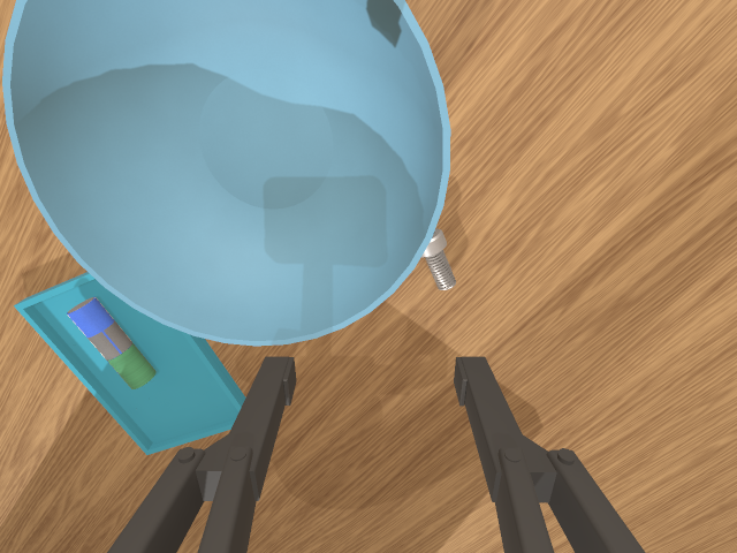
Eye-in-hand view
Query: Distance of the battery near [112, 342] from the lens in m?
Result: approximately 0.269 m
Query: Tell me the distance from the camera to the bolt near [439, 262]. [m]
Result: approximately 0.244 m
Query: how far away is the point at [728, 516] from the camera in this shot
[m]
Result: approximately 0.355 m
Query: In this photo, does the bowl near [233, 154] lie less than 0.6 m from the point the shot was taken from?
Result: yes
Query: What is the depth value of the point at [476, 290] in m?
Result: approximately 0.267 m
Query: What distance is the point at [207, 313] from the camera at in m?
Result: approximately 0.222 m
